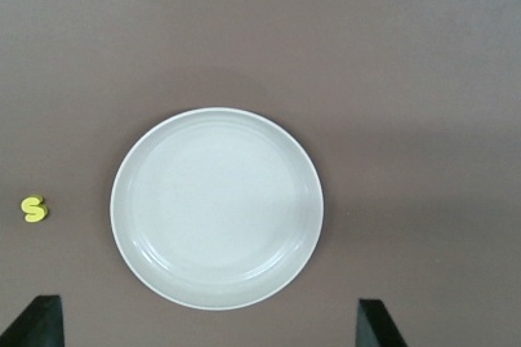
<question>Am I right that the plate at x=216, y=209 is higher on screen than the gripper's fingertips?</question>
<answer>yes</answer>
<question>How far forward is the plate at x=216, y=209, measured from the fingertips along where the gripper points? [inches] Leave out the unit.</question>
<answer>12.5</answer>
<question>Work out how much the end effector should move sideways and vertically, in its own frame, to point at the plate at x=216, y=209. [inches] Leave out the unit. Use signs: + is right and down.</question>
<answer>[-0.6, 2.2]</answer>
